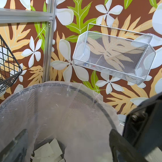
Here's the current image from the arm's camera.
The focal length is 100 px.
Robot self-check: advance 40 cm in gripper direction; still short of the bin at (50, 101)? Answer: No.
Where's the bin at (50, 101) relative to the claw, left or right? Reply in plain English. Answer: With respect to the fingers, the bin at (50, 101) is located on the left.
